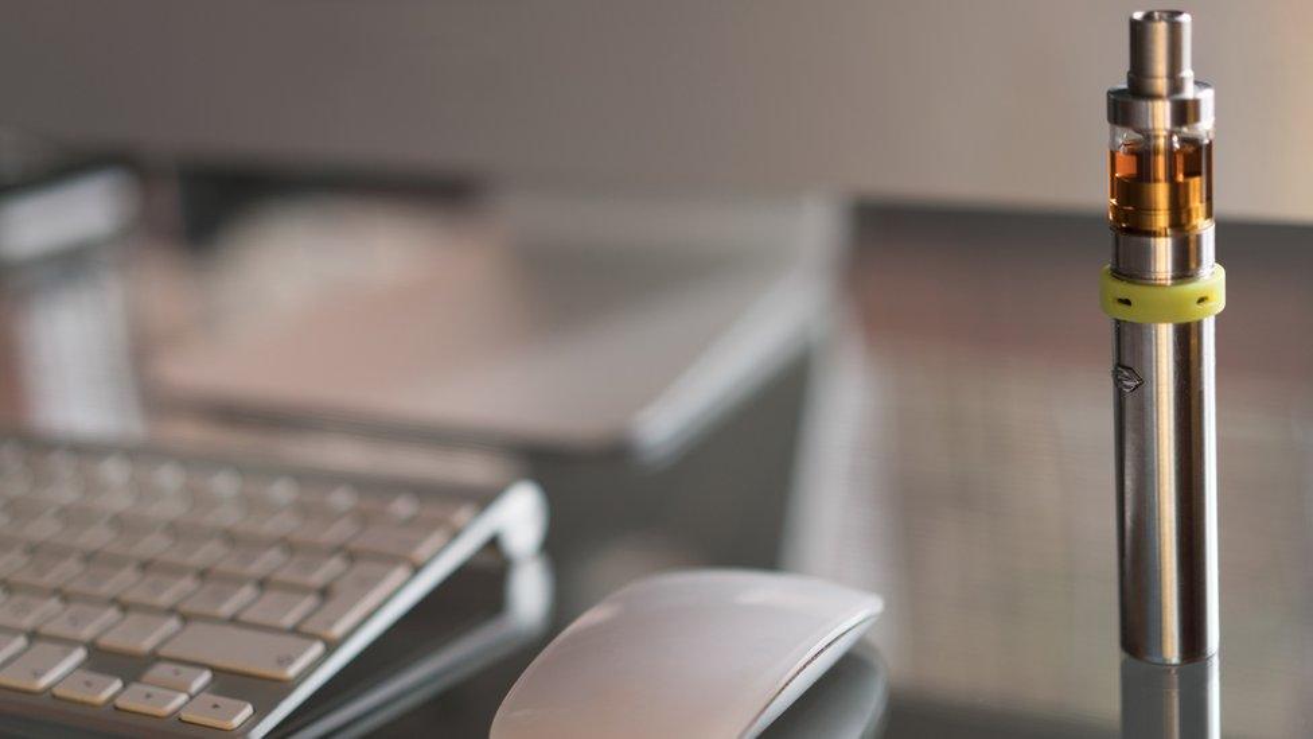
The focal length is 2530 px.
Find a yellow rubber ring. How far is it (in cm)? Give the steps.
Location: (1164, 298)
Endpoints: (1099, 300), (1226, 296)
Size in the image = √((1226 - 1099)² + (300 - 296)²) = 127 px
True size ≈ 2.6 cm
Depth = focal length · true size / size in the image = 2530 · 2.6 / 127 = 51.8 cm
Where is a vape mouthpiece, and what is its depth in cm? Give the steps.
Location: (1160, 54)
Endpoints: (1158, 11), (1161, 96)
Size in the image = √((1161 - 1158)² + (96 - 11)²) = 85 px
True size ≈ 1.7 cm
Depth = focal length · true size / size in the image = 2530 · 1.7 / 85 = 50.6 cm
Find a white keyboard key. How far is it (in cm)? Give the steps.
Location: (242, 650)
Endpoints: (164, 642), (318, 657)
Size in the image = √((318 - 164)² + (657 - 642)²) = 155 px
True size ≈ 3.5 cm
Depth = focal length · true size / size in the image = 2530 · 3.5 / 155 = 57.1 cm
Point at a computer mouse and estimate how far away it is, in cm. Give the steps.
Location: (686, 658)
Endpoints: (498, 710), (880, 607)
Size in the image = √((880 - 498)² + (710 - 607)²) = 396 px
True size ≈ 8.3 cm
Depth = focal length · true size / size in the image = 2530 · 8.3 / 396 = 53.0 cm
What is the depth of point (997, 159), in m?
0.623
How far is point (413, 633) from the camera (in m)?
0.609
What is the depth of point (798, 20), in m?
0.632
